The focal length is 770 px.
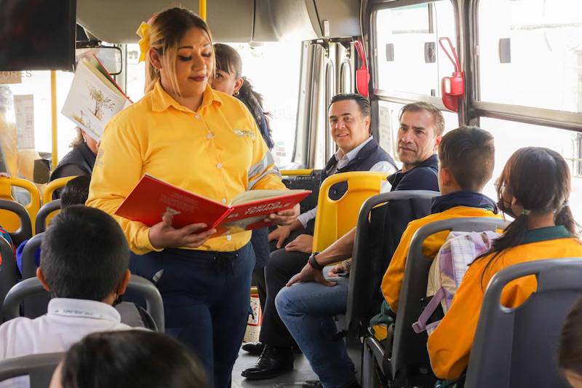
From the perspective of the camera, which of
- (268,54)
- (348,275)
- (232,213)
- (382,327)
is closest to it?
(232,213)

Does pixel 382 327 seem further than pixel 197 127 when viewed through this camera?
Yes

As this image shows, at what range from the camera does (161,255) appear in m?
2.29

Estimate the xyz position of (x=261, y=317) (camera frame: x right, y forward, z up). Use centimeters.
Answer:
(-18, 466, -75)

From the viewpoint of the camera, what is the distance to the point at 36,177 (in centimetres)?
594

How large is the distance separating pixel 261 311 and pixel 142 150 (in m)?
2.59

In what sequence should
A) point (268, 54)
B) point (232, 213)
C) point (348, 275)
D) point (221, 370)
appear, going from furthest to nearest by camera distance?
point (268, 54), point (348, 275), point (221, 370), point (232, 213)

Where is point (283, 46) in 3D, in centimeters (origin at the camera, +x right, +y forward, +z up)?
(-7, 695, 132)

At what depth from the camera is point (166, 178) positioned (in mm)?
2262

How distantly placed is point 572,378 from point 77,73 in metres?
3.07

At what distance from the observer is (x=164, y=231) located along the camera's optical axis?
7.02 feet

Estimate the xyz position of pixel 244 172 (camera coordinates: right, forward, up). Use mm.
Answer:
(-145, 2422, 66)

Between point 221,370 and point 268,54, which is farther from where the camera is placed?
point 268,54

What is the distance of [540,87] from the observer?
3.22 metres

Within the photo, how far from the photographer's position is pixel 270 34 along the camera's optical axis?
6.48m

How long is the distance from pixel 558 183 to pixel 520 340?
1.53 feet

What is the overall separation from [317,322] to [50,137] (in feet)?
12.4

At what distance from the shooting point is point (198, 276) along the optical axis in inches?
91.0

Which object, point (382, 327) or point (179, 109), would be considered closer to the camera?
point (179, 109)

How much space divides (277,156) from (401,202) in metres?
4.30

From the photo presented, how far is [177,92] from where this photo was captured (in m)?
2.31

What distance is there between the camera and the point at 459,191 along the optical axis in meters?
2.62

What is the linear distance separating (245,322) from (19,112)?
458 cm
